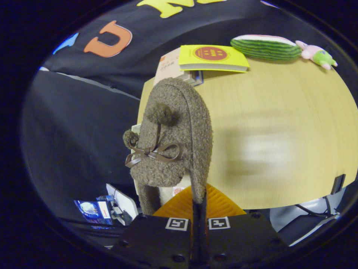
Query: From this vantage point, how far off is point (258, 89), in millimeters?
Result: 324mm
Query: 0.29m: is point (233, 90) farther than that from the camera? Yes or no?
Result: yes
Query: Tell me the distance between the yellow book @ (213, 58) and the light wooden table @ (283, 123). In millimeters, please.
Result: 354mm
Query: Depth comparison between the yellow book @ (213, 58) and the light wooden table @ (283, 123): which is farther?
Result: the yellow book
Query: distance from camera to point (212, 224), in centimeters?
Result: 5.6cm
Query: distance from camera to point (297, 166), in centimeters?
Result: 20.9cm
